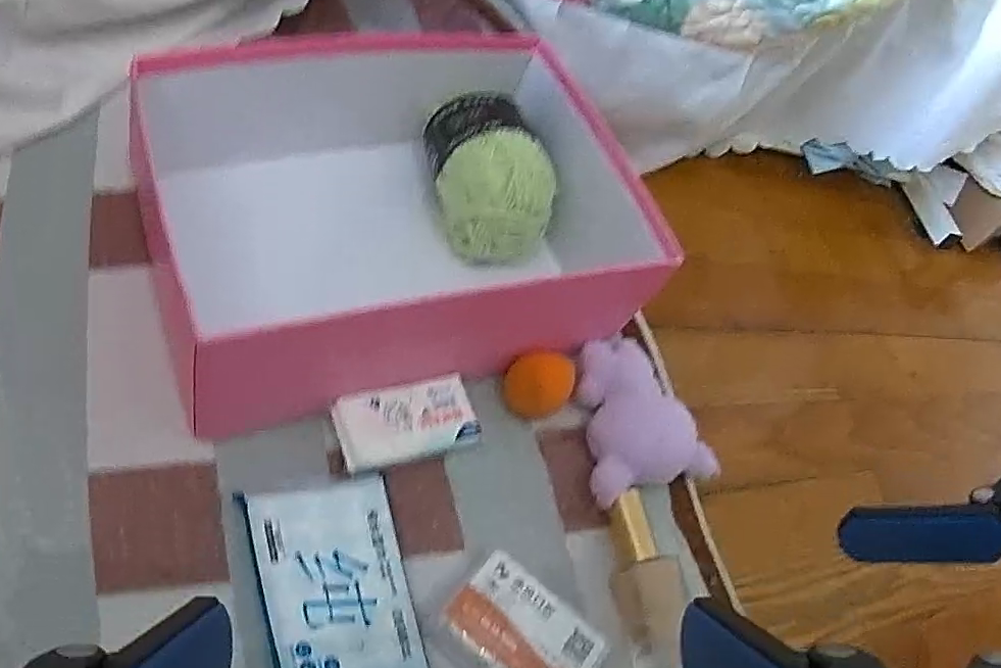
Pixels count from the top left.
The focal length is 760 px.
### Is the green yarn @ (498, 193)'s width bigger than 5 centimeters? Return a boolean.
True

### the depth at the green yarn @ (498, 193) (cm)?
46.4 centimeters.

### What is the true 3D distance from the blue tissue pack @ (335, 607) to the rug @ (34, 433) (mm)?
191 millimeters.

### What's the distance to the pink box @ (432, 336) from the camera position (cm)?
39.0 centimeters.

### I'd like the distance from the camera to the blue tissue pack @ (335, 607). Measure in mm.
373 millimeters.

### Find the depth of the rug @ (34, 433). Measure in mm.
373 millimeters.

